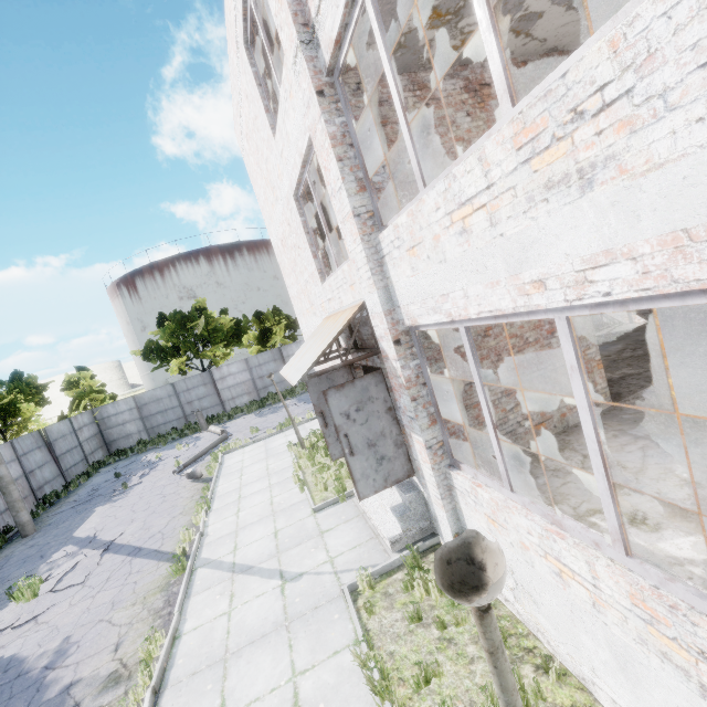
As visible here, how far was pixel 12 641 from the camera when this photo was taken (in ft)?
25.4

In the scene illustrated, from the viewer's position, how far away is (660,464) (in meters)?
4.93

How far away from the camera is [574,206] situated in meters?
2.14

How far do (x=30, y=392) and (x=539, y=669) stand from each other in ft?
103

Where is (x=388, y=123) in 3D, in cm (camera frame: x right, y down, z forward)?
(55, -367, 562)

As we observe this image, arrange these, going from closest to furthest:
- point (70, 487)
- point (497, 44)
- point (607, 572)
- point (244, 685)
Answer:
point (497, 44), point (607, 572), point (244, 685), point (70, 487)

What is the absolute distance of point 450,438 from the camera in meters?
5.25

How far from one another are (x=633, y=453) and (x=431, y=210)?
4.90 meters

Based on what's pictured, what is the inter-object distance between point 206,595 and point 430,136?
960 cm

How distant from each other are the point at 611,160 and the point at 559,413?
584 centimetres

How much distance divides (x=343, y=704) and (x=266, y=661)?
1.51 metres

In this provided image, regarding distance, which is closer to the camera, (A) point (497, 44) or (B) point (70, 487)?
(A) point (497, 44)

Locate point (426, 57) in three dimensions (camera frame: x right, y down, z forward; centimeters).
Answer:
(114, -459, 550)

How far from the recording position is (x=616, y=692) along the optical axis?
3293 mm

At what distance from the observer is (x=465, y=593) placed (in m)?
1.56

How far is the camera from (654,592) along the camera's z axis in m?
2.58

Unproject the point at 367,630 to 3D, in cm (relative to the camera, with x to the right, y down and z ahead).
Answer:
(20, 410, 524)

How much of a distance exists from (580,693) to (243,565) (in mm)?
6399

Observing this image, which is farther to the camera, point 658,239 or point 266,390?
point 266,390

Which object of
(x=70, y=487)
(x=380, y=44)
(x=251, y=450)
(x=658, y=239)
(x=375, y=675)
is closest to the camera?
(x=658, y=239)

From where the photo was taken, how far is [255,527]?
9.23 meters

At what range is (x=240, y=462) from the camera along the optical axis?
15008 mm

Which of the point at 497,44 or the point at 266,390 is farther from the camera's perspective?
the point at 266,390
